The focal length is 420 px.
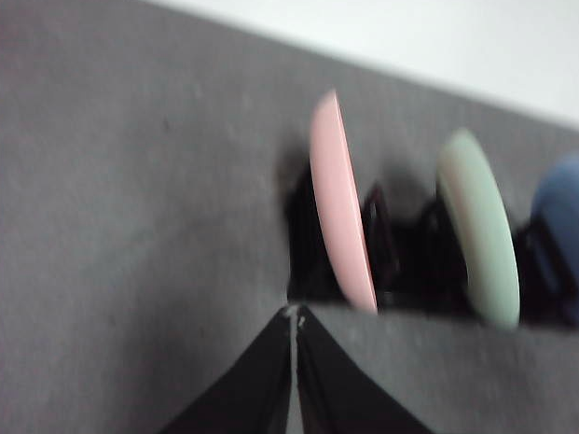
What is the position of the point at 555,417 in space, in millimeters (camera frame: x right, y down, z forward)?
(270, 204, 427)

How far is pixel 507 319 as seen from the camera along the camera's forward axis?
1.194 feet

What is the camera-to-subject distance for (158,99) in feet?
1.68

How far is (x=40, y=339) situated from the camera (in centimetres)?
32.2

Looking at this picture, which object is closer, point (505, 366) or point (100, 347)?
point (100, 347)

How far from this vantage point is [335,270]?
1.052 ft

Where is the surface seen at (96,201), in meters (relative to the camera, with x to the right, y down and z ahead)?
(-0.183, -0.015, 0.406)

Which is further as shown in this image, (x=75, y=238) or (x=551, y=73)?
(x=551, y=73)

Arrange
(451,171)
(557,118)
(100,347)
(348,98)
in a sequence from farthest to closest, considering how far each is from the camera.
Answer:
1. (557,118)
2. (348,98)
3. (451,171)
4. (100,347)

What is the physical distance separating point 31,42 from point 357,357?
0.51 metres

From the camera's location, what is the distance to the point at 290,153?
0.53 meters

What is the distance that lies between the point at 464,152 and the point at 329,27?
43.1 centimetres

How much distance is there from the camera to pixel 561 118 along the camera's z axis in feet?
2.79

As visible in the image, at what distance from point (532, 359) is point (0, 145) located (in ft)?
1.93

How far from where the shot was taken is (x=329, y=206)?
30.2cm

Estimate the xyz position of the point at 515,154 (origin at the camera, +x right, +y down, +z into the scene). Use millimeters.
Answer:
(381, -105, 714)

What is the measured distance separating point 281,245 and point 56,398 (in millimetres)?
233

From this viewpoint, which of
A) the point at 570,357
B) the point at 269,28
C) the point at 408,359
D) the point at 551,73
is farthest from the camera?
the point at 551,73

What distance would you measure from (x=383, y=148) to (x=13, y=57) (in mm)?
468

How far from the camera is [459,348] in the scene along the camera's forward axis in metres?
0.44

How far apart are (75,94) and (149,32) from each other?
16.9cm

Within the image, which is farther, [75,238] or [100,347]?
[75,238]

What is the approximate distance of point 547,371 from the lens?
0.46 m
